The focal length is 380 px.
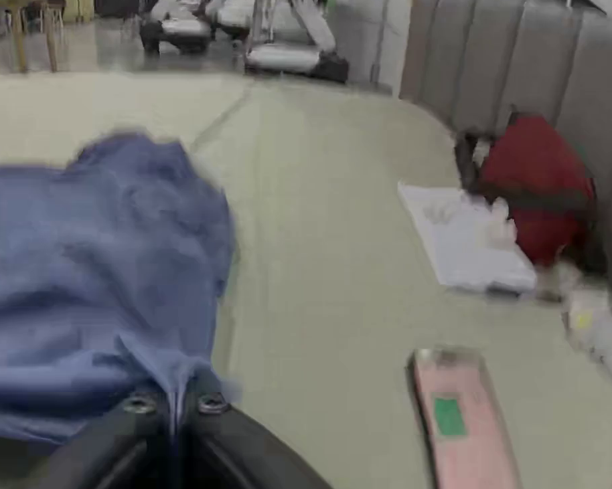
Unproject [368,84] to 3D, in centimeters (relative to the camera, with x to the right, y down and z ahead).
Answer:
(63.0, -139.8, 325.9)

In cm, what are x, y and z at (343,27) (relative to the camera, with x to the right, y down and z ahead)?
(51.4, -217.8, 353.8)

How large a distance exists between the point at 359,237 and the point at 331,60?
2.22 metres

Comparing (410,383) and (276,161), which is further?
(276,161)

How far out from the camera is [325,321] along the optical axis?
34.9 centimetres

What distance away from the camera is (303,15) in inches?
89.20

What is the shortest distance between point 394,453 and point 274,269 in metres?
0.21

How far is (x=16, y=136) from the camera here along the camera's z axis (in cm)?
51.8

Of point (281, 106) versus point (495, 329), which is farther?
point (281, 106)

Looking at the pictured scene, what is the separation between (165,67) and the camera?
3.05 metres

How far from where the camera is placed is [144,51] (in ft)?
11.24

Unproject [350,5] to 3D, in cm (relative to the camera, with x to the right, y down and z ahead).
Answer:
(59.8, -231.0, 332.9)

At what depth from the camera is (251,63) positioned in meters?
2.34

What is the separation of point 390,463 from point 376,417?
0.04 m

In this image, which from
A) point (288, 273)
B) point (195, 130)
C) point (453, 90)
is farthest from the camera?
point (453, 90)

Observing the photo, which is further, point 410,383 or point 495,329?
point 495,329

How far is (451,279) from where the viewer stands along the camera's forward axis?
434mm

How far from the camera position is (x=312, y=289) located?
377mm

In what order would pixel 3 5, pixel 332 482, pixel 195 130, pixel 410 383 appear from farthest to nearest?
1. pixel 3 5
2. pixel 195 130
3. pixel 410 383
4. pixel 332 482

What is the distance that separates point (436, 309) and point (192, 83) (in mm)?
825

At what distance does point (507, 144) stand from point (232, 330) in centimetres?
54.6

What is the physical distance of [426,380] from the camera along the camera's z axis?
0.31m

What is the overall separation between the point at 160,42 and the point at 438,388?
3839 mm
